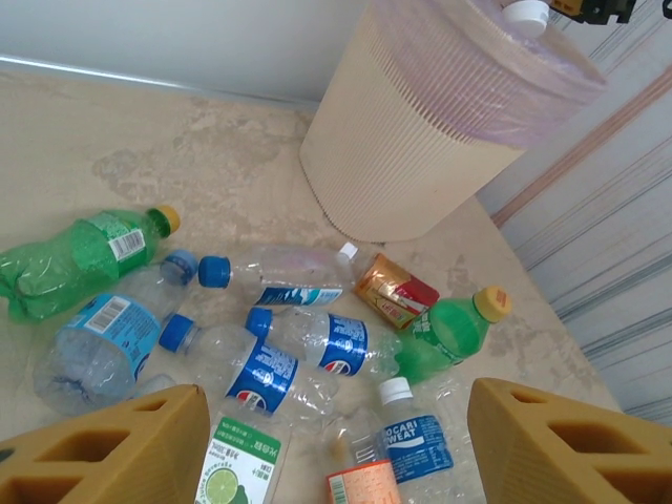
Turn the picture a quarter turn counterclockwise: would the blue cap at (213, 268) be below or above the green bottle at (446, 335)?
Below.
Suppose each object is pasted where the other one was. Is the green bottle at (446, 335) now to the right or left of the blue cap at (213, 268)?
Left.
